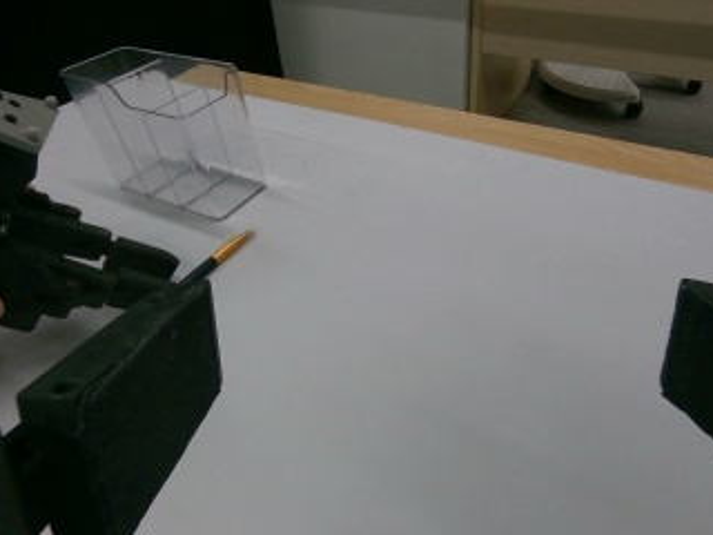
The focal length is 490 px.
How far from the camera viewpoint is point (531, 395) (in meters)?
0.240

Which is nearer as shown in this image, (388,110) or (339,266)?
(339,266)

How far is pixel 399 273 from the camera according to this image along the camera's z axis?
319 mm

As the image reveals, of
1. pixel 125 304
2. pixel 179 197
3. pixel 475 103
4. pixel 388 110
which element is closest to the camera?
pixel 125 304

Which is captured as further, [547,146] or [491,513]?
[547,146]

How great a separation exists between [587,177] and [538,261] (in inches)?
4.63

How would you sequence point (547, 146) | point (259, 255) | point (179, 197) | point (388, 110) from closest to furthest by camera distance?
1. point (259, 255)
2. point (179, 197)
3. point (547, 146)
4. point (388, 110)

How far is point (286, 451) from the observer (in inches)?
9.23

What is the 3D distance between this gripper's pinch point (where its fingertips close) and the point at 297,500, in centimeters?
14.8

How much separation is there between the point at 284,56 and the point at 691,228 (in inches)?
67.09

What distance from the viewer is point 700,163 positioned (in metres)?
0.404

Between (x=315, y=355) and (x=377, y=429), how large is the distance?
0.060 meters

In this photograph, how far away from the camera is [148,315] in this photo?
3.12 inches

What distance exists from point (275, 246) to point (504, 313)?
169 mm

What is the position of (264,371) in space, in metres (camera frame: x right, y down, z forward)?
(-0.051, 0.057, 0.272)

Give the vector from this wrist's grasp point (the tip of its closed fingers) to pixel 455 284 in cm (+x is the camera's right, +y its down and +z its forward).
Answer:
(4.6, 0.2, 19.4)

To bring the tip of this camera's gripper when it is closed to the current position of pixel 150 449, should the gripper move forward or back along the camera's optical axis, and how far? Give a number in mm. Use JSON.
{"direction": "back", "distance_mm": 37}

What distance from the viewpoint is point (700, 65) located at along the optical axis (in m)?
1.106

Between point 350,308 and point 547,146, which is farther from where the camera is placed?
point 547,146

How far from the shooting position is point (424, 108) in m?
0.539

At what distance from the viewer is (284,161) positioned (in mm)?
447

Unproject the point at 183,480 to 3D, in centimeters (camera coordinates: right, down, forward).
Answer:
(-7.9, 9.8, 22.9)

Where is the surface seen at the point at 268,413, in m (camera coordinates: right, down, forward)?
(-0.045, 0.075, 0.251)

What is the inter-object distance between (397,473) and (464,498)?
31 millimetres

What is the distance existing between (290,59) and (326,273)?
1639 millimetres

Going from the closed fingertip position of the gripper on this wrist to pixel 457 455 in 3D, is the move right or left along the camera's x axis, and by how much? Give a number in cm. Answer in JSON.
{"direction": "right", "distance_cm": 2.9}

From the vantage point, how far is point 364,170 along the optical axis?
0.420 meters
